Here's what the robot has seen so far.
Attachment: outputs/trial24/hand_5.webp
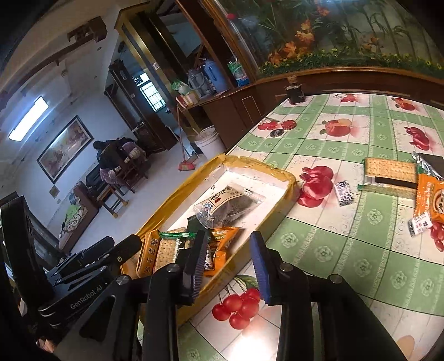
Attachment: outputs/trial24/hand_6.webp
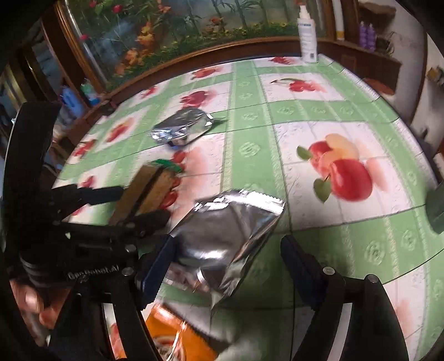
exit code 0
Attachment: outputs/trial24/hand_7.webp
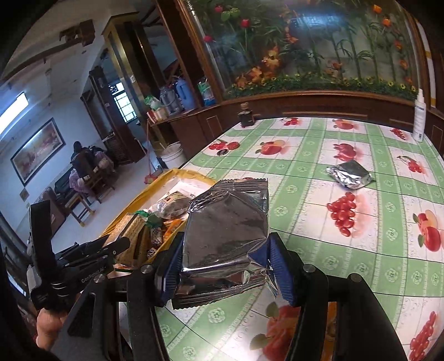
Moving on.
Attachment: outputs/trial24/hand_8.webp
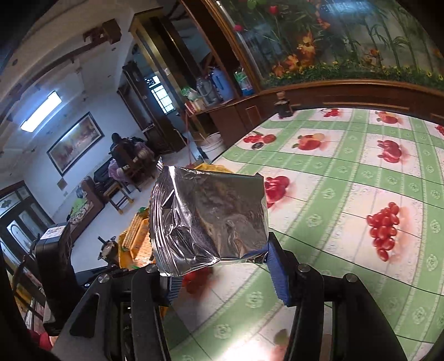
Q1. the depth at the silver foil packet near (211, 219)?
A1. 95mm

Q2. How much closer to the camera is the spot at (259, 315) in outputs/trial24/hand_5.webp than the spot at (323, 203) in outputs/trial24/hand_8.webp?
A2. 85mm

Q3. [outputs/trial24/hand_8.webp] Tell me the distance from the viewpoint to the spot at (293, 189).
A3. 286mm

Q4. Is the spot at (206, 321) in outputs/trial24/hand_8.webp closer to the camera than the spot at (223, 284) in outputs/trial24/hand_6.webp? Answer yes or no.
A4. No

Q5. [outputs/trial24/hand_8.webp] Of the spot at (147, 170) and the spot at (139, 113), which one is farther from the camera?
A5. The spot at (139, 113)

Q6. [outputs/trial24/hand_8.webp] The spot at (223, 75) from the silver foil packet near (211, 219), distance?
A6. 1710mm

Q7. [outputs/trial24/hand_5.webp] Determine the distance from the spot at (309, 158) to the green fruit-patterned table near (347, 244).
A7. 177mm

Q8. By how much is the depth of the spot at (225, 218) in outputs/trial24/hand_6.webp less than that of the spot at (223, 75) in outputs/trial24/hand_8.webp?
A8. 1260mm

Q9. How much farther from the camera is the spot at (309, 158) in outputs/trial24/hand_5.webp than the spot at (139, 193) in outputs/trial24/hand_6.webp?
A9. 124mm

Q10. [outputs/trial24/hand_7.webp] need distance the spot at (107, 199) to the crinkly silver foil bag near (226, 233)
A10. 3230mm

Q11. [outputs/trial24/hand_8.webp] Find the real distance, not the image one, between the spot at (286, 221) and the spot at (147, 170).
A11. 3396mm

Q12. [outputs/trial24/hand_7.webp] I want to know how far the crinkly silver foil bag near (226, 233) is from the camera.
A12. 100mm

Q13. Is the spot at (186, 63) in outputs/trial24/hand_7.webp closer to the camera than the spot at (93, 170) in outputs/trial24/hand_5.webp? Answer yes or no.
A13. Yes

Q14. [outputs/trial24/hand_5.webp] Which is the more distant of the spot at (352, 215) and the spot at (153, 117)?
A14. The spot at (153, 117)

